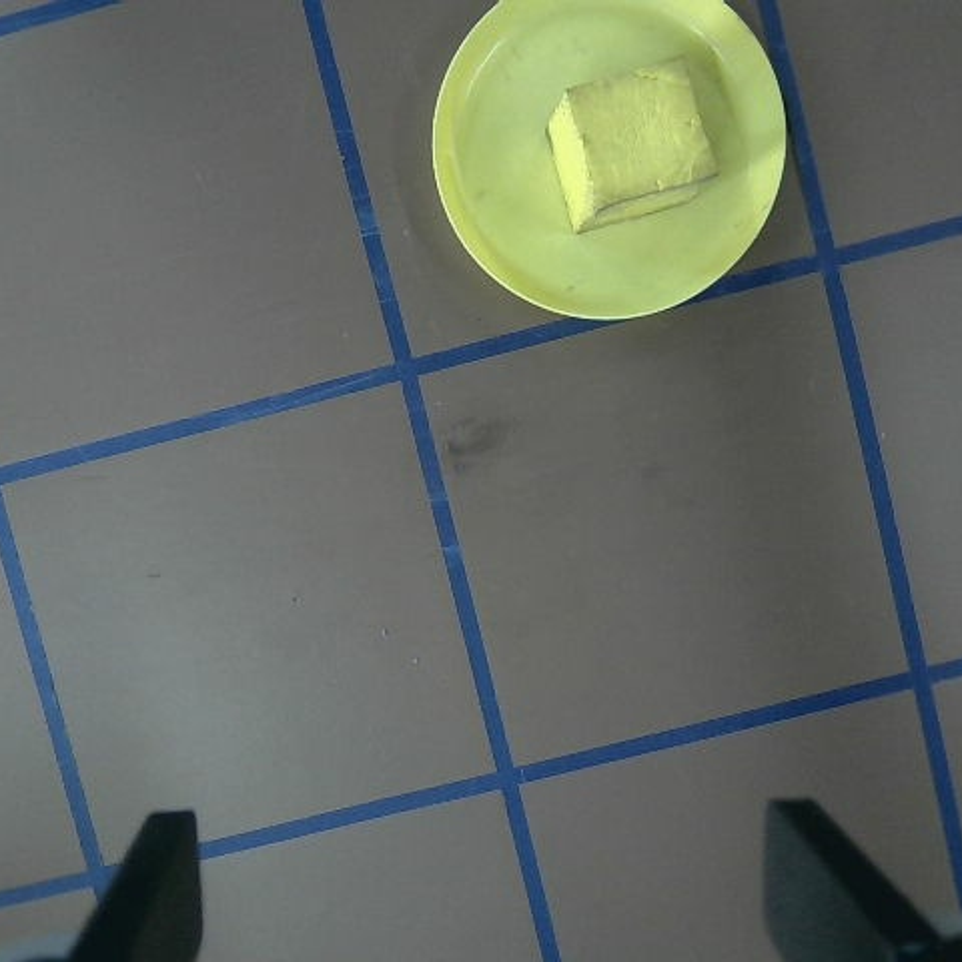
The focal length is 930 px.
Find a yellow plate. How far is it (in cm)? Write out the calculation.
Location: (532, 49)
Opposite edges: (433, 159), (782, 159)
Size in the image = 782 - 433 = 349 px
Real size ≈ 18.2 cm
Depth = focal length * real size / size in the image = 930 * 18.2 / 349 = 48.5 cm
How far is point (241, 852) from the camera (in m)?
0.533
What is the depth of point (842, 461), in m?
0.510
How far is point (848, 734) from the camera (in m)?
0.521
